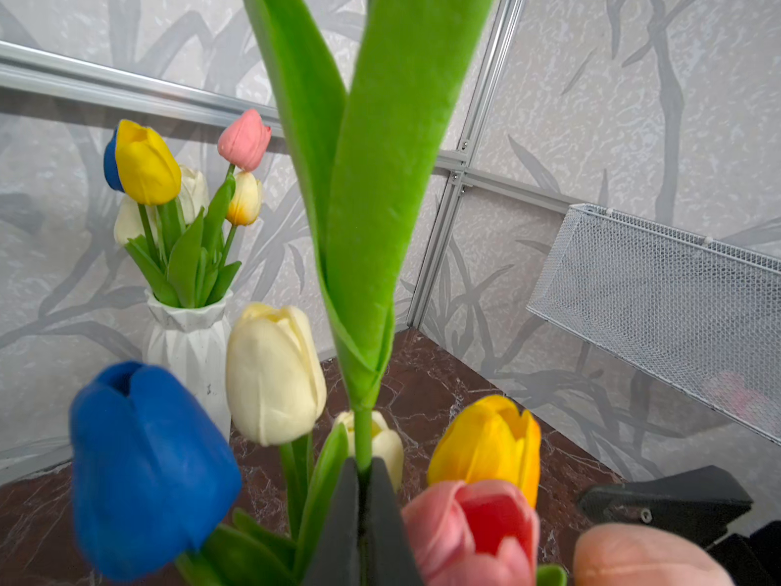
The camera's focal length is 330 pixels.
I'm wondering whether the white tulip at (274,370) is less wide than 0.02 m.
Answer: No.
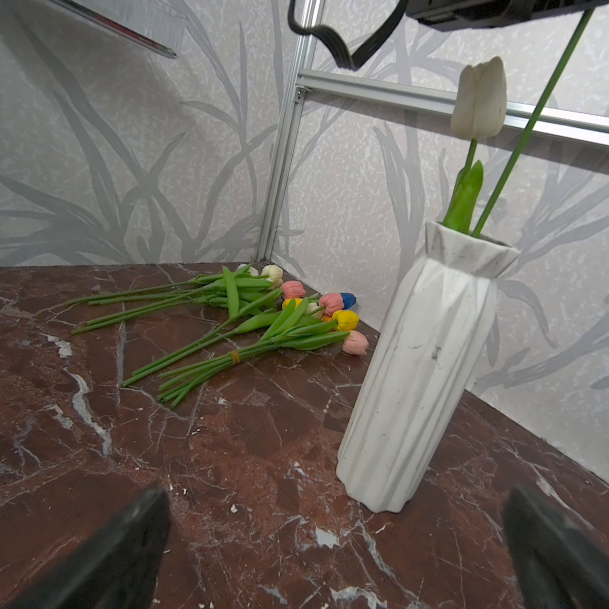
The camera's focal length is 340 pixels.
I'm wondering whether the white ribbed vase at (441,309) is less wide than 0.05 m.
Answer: No.
